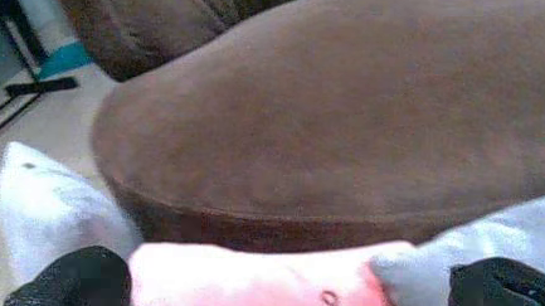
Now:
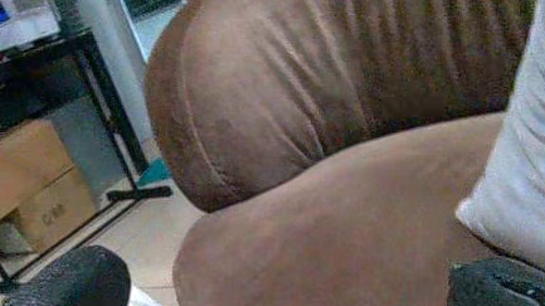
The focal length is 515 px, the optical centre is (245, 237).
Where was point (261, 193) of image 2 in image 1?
[176, 57]
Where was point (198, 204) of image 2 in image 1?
[110, 72]
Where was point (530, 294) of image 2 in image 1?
on the gripper
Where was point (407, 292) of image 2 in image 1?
[324, 129]
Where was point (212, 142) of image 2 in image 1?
[120, 0]
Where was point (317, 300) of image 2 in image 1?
[239, 145]
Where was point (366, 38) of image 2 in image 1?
out of view
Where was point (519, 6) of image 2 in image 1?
out of view
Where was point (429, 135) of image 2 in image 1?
out of view
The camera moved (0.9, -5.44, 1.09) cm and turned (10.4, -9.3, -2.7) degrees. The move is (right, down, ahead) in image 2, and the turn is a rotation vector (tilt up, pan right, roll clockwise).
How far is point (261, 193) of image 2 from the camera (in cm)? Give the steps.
In image 1: (176, 57)
Lens distortion: small
Without the rotation = (176, 57) rotated by (-10.4, 9.3, 2.7) degrees = (267, 157)
Parallax in y = 157 - 193 = -36 px
Pixels from centre = 157 - 237 = -80 px
Depth = (focal length · move down - pixels from centre · move ahead) / parallax = (515 · (-5.44) - (-80) · 1.09) / (-36) = (-2801.6 - (-87.2)) / (-36) = -2714.4 / (-36) = 75.4 cm
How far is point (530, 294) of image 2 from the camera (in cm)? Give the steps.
In image 1: it moves with the camera, so can't triangulate
Depth ≈ 7.9 cm
